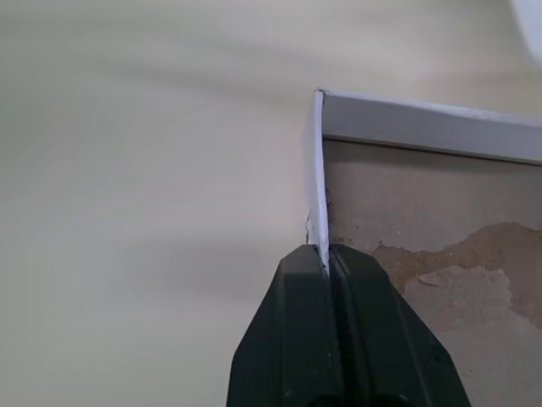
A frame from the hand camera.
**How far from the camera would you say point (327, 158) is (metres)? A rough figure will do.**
0.12 m

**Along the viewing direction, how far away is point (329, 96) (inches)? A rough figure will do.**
5 in

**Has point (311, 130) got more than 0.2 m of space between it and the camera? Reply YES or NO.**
NO

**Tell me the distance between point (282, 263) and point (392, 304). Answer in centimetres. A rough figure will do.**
2 cm

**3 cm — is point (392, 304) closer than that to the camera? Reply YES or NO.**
NO

